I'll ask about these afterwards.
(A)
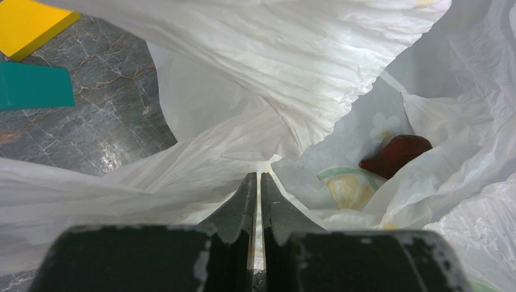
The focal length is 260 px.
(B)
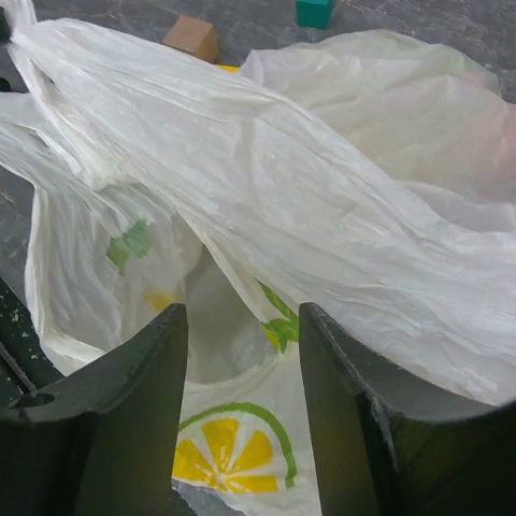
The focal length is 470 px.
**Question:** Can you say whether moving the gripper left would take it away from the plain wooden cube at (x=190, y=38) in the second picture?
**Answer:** no

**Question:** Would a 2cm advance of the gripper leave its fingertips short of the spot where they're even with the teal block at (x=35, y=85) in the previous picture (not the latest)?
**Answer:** yes

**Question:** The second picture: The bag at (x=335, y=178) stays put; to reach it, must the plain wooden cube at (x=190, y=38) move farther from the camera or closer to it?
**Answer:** closer

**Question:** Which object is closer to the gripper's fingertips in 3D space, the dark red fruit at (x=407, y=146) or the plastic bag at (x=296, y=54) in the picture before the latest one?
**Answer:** the plastic bag

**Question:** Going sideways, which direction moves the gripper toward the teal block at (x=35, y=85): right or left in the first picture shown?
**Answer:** left

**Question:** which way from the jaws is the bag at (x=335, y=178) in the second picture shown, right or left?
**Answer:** right

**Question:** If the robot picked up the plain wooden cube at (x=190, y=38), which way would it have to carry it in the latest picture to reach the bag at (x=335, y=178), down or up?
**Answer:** down

